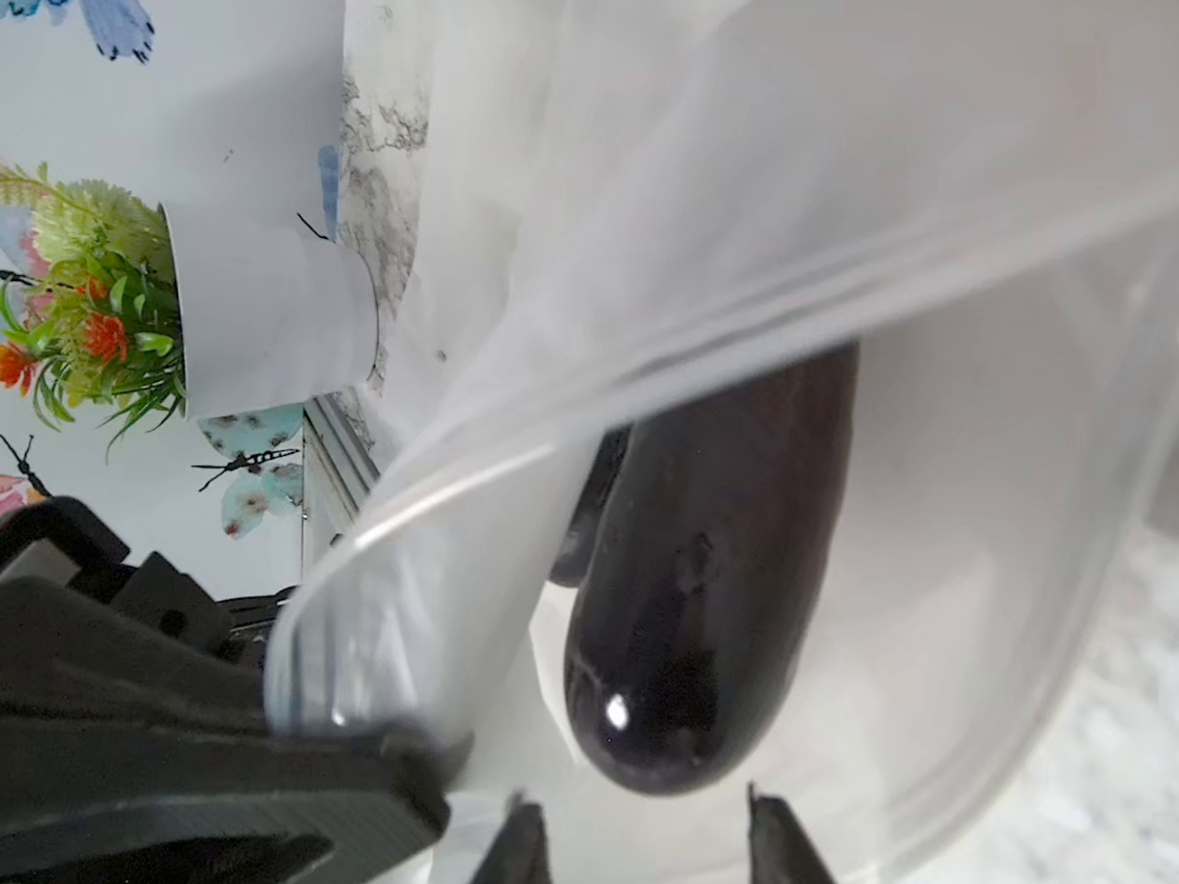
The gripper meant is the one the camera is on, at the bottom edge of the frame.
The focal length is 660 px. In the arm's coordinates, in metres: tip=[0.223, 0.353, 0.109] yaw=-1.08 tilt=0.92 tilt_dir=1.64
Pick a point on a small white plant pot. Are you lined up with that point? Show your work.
Small white plant pot: at (275, 291)
Where the gripper would land if it went straight down: (961, 656)
Offset right in the image: about -0.394 m
Offset up in the image: about 0.110 m
Image right, in the arm's axes = (cos(yaw), sin(yaw)) = (cos(-1.08), sin(-1.08)) = (0.471, -0.882)
Image up, in the arm's axes = (-sin(yaw), cos(yaw)) = (0.882, 0.471)
Move = offset right * image right + offset up * image up = -0.394 * (0.471, -0.882) + 0.110 * (0.882, 0.471) = (-0.089, 0.399) m
Goal = tip + move = (0.223, 0.353) + (-0.089, 0.399) = (0.134, 0.752) m
Length of the move = sqrt((-0.089)^2 + 0.399^2) = 0.409 m
Lined up (within 0.02 m)? 0.409 >= 0.02, so no
